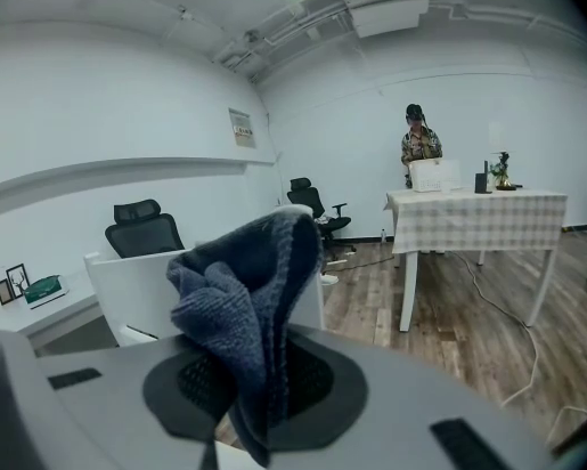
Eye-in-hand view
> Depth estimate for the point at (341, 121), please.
2.2 m
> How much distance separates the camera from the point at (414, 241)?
0.7 m
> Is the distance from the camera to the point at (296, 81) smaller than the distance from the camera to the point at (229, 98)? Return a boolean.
false
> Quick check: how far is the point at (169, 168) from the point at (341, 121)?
2.2 m
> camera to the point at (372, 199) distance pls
2.3 m
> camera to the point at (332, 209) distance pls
2.6 m
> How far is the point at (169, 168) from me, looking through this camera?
1.3 m
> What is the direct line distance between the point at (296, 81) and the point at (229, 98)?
1.1 m
